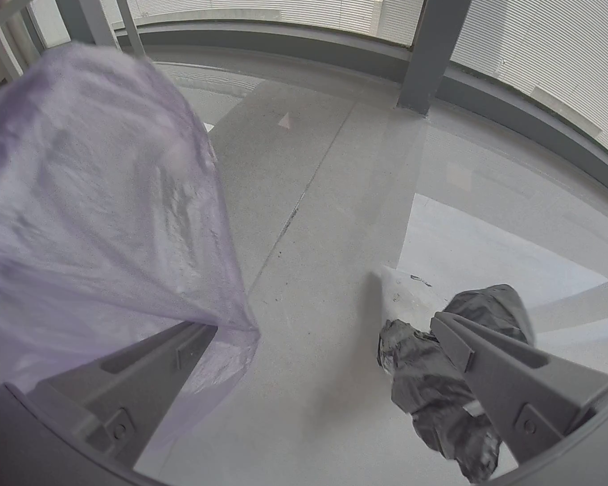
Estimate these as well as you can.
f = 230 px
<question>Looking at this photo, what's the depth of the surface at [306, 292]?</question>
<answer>251 millimetres</answer>
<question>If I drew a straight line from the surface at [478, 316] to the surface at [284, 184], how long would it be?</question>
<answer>258 millimetres</answer>
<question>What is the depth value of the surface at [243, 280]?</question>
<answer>261 millimetres</answer>
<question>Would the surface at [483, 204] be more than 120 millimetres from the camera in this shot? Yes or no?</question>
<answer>yes</answer>
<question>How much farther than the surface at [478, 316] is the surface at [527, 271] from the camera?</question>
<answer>126 millimetres</answer>
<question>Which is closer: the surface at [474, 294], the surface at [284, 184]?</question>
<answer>the surface at [474, 294]</answer>
